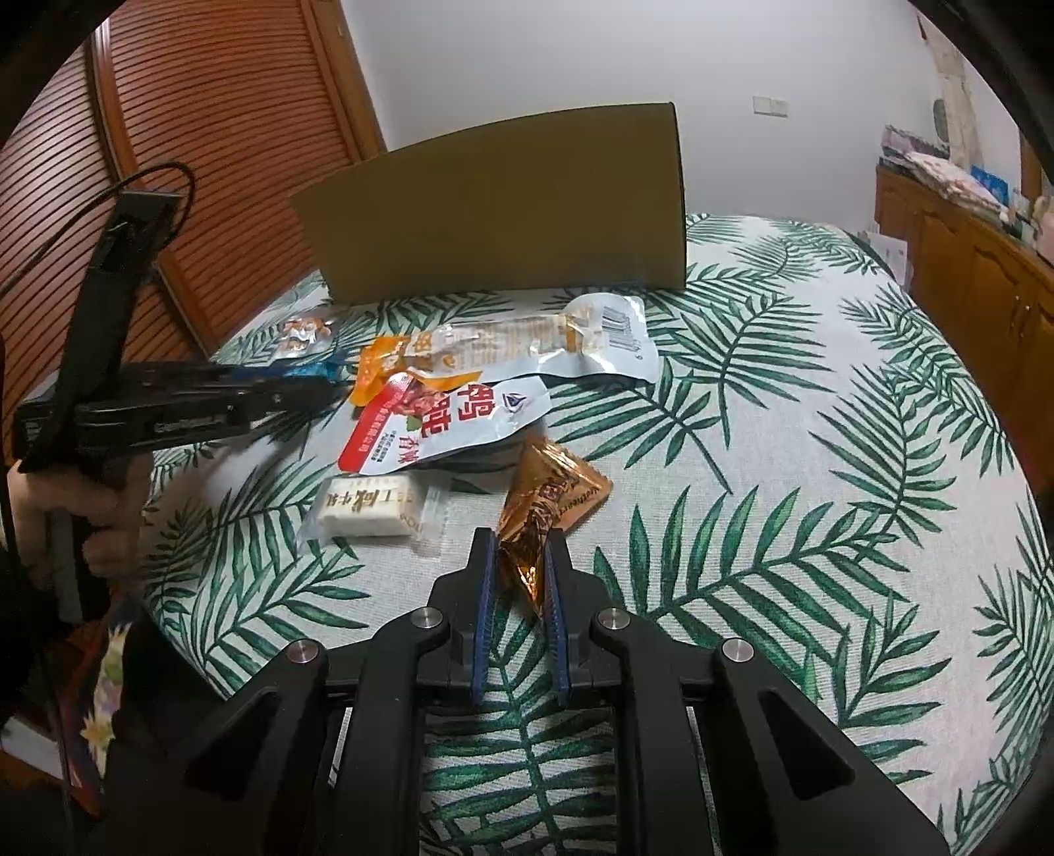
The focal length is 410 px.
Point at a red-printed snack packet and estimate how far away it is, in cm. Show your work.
Position in the image: (412, 423)
Opposite edges: (351, 435), (541, 379)
Apparent span = √((541 - 351)² + (435 - 379)²) = 198 px
Physical span ≈ 8.7 cm
Distance = focal length · physical span / apparent span = 410 · 8.7 / 198 = 18.0 cm
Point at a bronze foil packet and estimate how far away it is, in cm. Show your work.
Position in the image: (558, 488)
Opposite edges: (506, 576), (574, 455)
Apparent span = √((574 - 506)² + (576 - 455)²) = 139 px
Physical span ≈ 4.7 cm
Distance = focal length · physical span / apparent span = 410 · 4.7 / 139 = 13.9 cm
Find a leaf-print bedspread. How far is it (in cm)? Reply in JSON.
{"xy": [821, 494], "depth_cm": 11.8}
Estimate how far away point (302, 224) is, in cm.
28.2
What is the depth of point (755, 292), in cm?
22.3
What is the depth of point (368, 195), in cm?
24.8
